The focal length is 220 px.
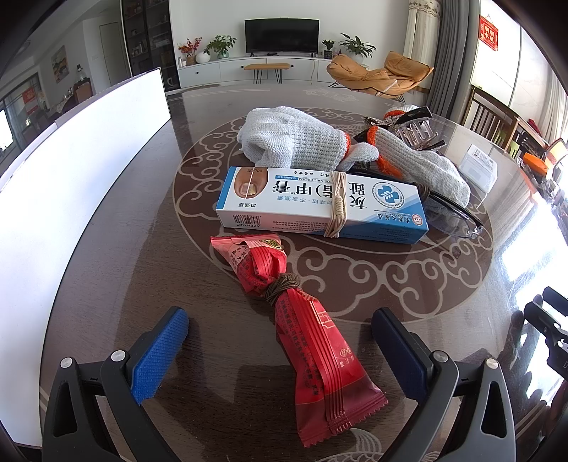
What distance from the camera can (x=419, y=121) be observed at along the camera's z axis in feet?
0.48

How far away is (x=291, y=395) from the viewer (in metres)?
0.09

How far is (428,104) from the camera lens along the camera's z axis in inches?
64.38

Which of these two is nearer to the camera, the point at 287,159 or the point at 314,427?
the point at 314,427

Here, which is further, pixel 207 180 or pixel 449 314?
pixel 207 180

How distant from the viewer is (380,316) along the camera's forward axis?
0.316ft

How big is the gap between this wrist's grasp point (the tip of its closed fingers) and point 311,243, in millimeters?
43

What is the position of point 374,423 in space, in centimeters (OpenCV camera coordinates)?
(4.7, 8.7, 7.4)

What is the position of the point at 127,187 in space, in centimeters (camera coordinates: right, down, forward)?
(-15.7, -6.1, 18.3)

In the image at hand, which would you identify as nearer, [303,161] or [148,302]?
[148,302]

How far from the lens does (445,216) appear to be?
154 millimetres

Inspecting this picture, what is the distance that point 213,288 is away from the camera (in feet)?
0.40

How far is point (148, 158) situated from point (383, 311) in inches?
10.78

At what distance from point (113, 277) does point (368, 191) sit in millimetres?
186

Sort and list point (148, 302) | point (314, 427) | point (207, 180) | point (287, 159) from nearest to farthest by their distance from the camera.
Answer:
point (314, 427)
point (148, 302)
point (287, 159)
point (207, 180)

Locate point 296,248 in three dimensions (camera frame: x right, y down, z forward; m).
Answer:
(0.011, 0.002, 0.136)

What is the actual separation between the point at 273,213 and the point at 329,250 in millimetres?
41

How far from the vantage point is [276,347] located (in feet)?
0.33

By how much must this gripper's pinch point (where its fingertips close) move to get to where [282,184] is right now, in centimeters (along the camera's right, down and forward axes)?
(0.2, -7.4, 0.6)

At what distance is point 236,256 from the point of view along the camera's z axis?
109 millimetres

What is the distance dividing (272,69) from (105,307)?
100.16 inches

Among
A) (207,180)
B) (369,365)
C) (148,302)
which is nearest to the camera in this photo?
(369,365)

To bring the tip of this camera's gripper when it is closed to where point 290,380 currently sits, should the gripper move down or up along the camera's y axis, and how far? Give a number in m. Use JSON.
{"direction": "down", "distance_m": 0.029}

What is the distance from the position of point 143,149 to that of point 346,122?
28.2 centimetres

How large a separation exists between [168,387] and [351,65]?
7.044ft

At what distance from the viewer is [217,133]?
23.9cm

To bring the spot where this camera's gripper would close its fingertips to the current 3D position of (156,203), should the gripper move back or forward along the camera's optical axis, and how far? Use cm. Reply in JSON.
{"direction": "forward", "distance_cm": 3.5}
